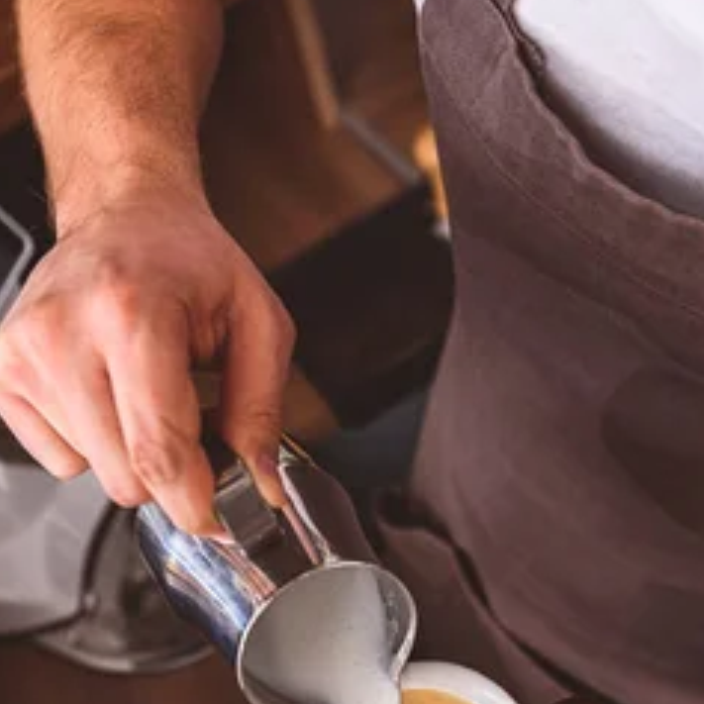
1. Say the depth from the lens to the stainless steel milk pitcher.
About 54.0 centimeters.
